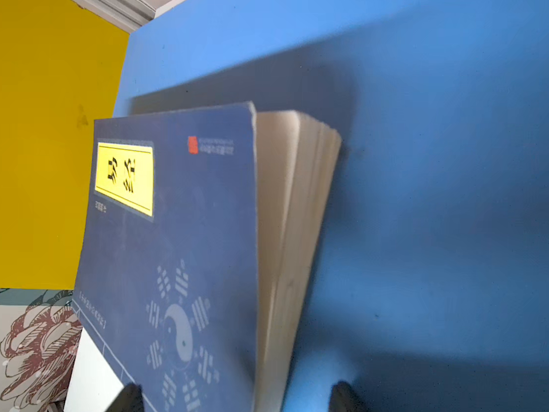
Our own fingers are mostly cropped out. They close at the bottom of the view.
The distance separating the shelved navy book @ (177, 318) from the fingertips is 4.3 centimetres.
